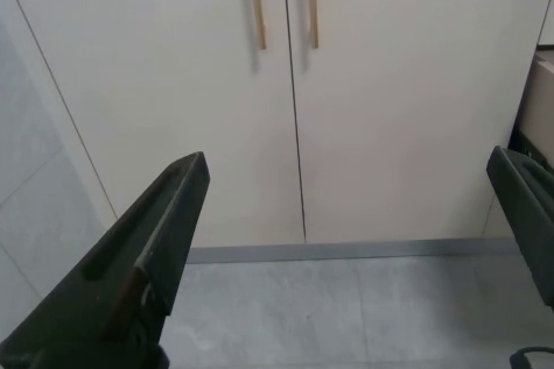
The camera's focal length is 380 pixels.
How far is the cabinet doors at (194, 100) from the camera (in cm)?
69.7
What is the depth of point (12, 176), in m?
0.606
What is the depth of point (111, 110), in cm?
68.2
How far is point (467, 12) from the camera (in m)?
0.596
